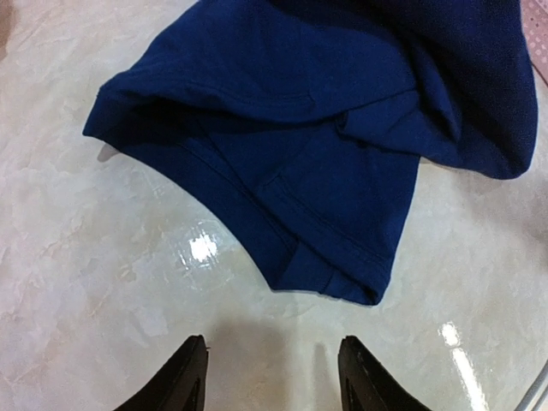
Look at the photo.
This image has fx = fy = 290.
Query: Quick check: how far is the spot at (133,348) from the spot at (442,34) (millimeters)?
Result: Approx. 231 mm.
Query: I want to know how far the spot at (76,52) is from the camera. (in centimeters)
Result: Approx. 16.5 cm.
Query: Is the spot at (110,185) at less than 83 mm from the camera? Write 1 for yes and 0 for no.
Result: 0
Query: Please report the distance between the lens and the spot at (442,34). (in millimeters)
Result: Approx. 128 mm.
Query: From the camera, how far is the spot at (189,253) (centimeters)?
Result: Approx. 13.6 cm.
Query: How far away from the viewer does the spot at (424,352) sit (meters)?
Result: Approx. 0.136 m.
